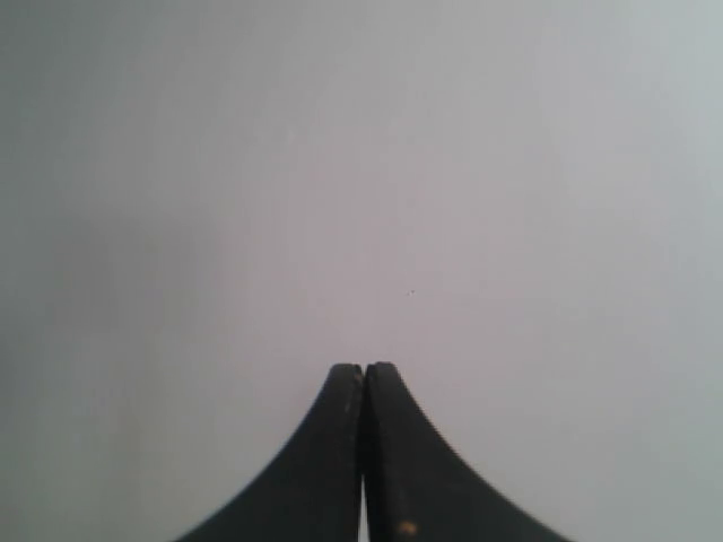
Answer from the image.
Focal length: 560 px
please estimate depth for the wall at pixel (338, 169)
620 millimetres
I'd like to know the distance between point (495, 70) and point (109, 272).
501 millimetres
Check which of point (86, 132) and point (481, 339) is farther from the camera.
point (86, 132)
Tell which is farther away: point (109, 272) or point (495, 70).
point (109, 272)
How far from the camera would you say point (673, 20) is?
553 millimetres
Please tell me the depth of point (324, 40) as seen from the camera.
620 millimetres
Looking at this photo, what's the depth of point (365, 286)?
613 millimetres
